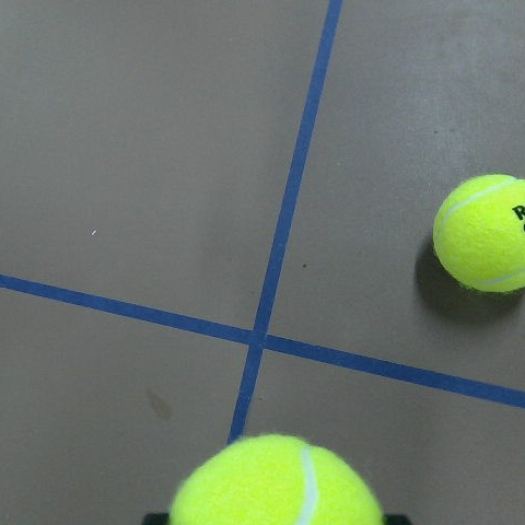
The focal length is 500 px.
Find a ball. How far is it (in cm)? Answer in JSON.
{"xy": [269, 480], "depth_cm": 14.2}
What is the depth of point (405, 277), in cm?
33.9
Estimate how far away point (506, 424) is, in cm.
30.9
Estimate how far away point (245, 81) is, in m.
0.394
